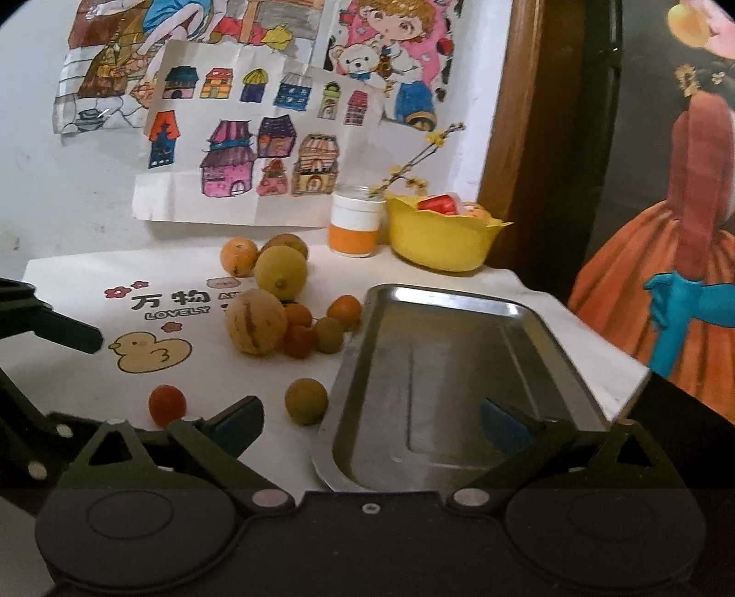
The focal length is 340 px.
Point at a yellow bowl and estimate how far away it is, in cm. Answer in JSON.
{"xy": [437, 241], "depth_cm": 49.4}
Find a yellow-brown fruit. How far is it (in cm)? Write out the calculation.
Position in the image: (256, 320)
Edges: (242, 293), (271, 351)
Size in the image = sqrt((271 - 242)^2 + (351 - 293)^2) = 65 px
True size ≈ 4.8 cm
Depth = focal length * true size / size in the image = 340 * 4.8 / 65 = 25.1 cm
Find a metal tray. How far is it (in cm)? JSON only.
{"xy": [402, 425], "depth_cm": 21.5}
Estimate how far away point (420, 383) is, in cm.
26.1
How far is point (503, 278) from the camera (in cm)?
57.7
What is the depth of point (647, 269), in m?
0.55
